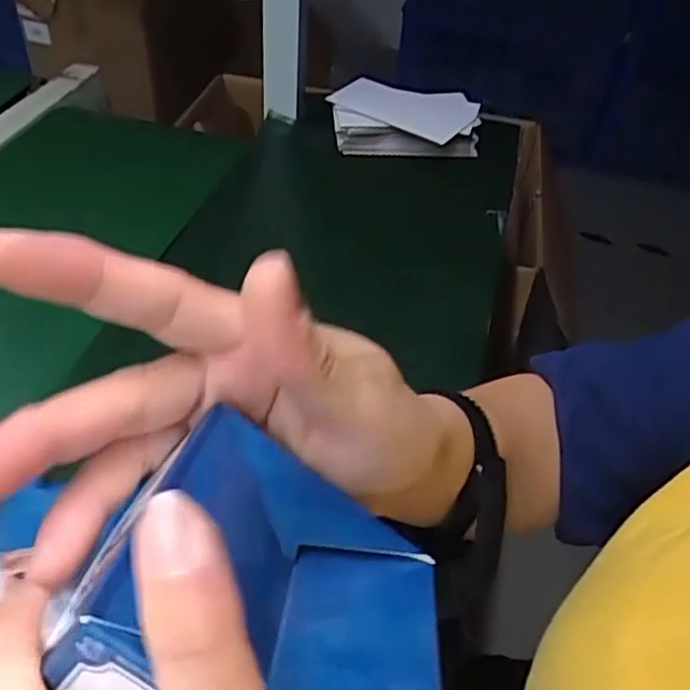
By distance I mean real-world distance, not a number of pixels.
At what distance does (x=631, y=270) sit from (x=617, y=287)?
65 mm

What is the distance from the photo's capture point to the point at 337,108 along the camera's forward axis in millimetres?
763

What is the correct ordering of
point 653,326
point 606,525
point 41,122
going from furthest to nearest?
point 653,326 > point 41,122 > point 606,525

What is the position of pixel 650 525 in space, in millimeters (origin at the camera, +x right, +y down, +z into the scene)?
(113, 67, 251)

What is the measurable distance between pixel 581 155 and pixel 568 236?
26.6cm

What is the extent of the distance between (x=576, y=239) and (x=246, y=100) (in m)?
0.99

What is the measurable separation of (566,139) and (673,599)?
1.90 m

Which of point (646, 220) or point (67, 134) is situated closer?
point (67, 134)

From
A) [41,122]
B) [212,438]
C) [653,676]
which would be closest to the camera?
[212,438]

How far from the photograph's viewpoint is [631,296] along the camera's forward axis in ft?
6.02

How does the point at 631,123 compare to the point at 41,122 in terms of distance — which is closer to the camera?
the point at 41,122

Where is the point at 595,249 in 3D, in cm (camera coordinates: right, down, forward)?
(68.1, -26.0, 185.6)

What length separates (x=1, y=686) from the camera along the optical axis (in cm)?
11.9

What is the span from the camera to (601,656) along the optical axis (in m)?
0.23

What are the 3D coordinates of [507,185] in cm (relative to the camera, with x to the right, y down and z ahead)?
(20.0, -19.6, 84.2)

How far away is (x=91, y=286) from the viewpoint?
0.16 m

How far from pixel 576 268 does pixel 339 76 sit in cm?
109.5

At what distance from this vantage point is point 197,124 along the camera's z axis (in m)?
1.29

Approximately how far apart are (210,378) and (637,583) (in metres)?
0.17

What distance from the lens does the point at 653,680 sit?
0.715 ft

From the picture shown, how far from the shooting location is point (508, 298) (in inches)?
43.02

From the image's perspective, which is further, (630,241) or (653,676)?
(630,241)

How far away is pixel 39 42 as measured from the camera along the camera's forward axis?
6.129 feet
